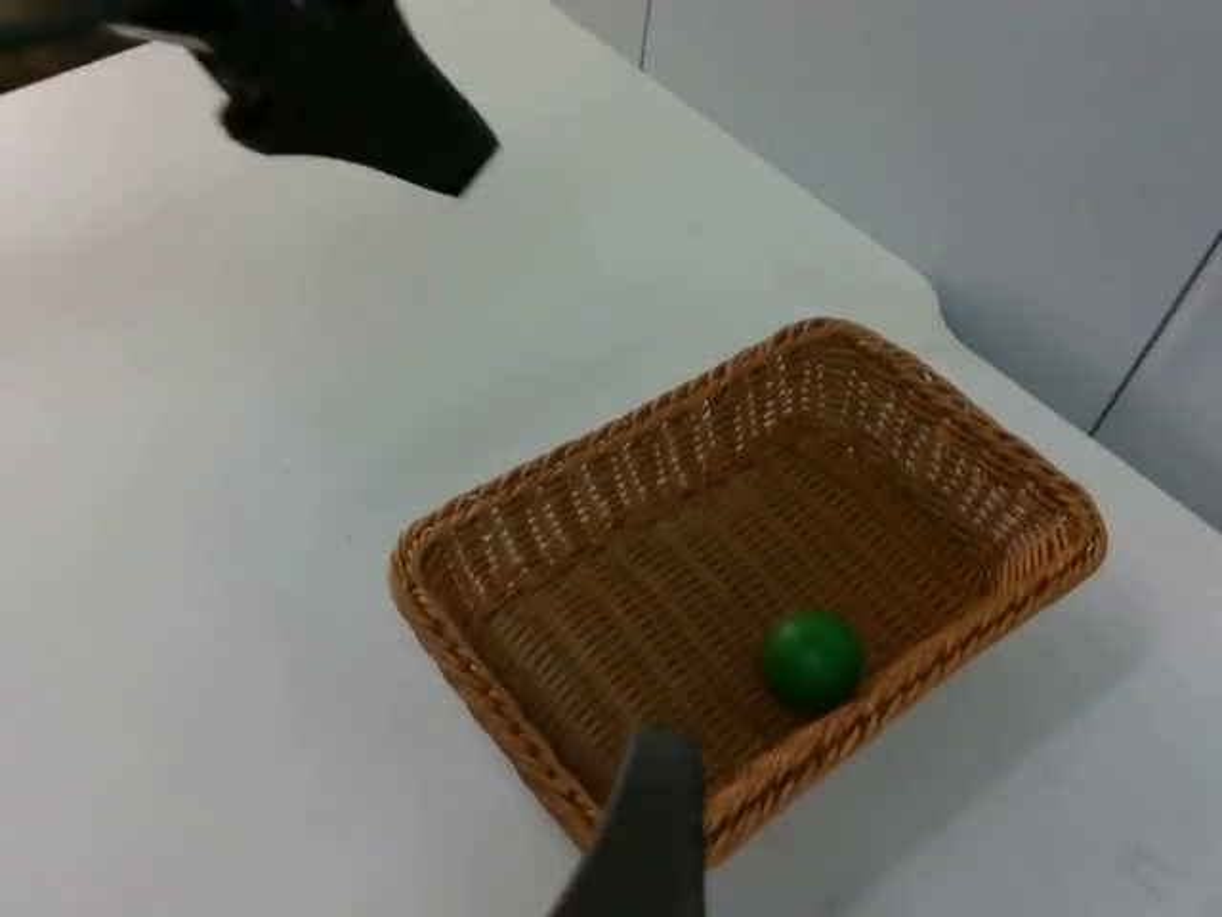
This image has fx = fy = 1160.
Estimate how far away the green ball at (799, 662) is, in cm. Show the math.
Real size: about 4.4 cm
Opposite edges: (762, 662), (863, 662)
Size in pixels = 863 - 762 = 101 px
Depth = focal length * real size / size in pixels = 1160 * 4.4 / 101 = 50.5 cm
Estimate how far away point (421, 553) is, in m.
0.514
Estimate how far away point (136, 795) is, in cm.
49.6
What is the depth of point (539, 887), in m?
0.489
